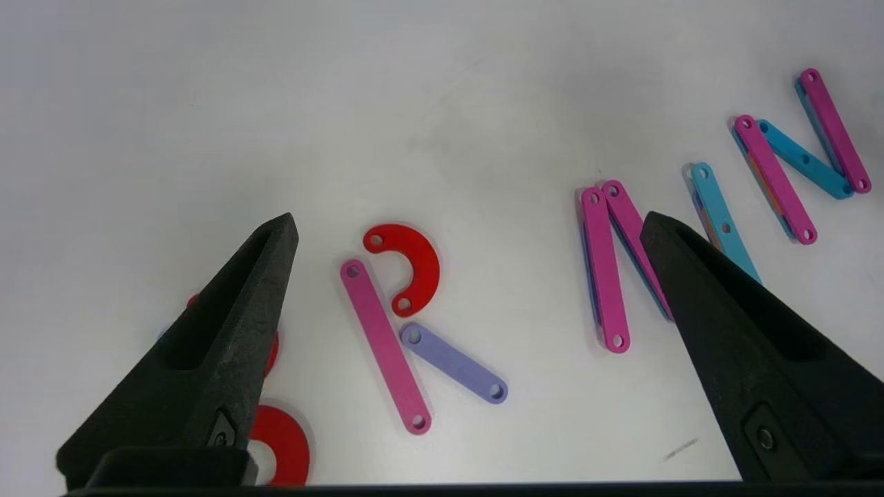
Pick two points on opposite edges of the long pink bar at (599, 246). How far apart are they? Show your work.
Physical size ≈ 13.0 cm
Endpoints: (589, 187), (618, 353)
Size in pixels = √((618 - 589)² + (353 - 187)²) = 169 px
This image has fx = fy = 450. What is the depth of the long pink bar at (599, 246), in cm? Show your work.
Distance from the camera = focal length × physical size / size in pixels = 450 × 13.0 / 169 = 34.6 cm
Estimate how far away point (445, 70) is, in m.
0.365
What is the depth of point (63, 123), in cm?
30.3
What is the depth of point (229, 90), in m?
0.329
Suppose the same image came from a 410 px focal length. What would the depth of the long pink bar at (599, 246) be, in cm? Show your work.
Distance from the camera = focal length × physical size / size in pixels = 410 × 13.0 / 169 = 31.5 cm
